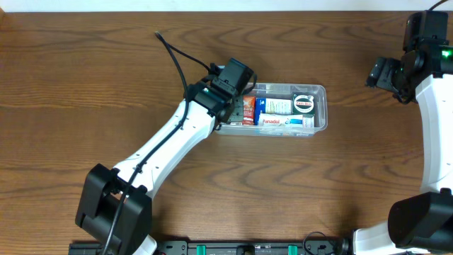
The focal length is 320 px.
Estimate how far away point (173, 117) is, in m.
0.52
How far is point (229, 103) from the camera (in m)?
0.58
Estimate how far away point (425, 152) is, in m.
0.47
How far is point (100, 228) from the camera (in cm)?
45.4
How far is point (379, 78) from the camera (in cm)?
67.4
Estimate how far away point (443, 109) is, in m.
0.45
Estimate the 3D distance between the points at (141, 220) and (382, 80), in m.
0.55
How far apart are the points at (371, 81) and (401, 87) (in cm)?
8.8
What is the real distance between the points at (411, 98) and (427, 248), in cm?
31.7
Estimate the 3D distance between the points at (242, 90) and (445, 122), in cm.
34.0
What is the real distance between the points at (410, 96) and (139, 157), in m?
0.54
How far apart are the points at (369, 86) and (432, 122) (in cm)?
25.3
